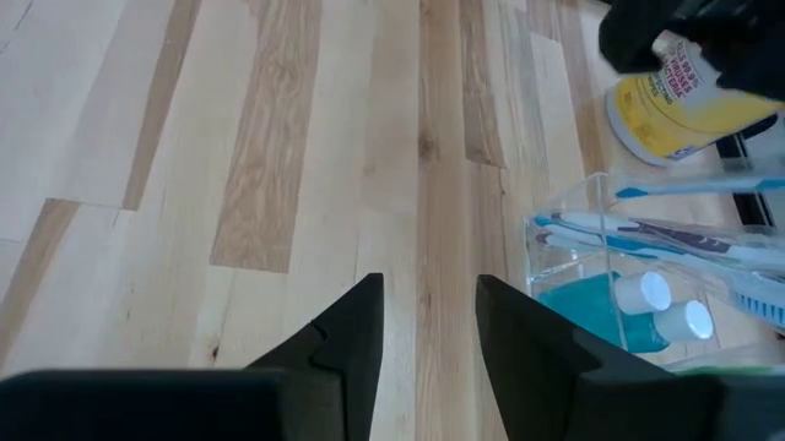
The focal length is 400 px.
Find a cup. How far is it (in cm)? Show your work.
Position in the image: (638, 276)
Edges: (639, 272), (645, 313)
Span in pixels = sqrt((645 - 639)^2 + (313 - 272)^2) = 41 px
True span ≈ 2.3 cm
Depth = focal length * true span / span in pixels = 400 * 2.3 / 41 = 22.4 cm
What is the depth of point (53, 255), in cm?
20.8
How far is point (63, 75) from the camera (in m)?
0.242
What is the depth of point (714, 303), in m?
0.384
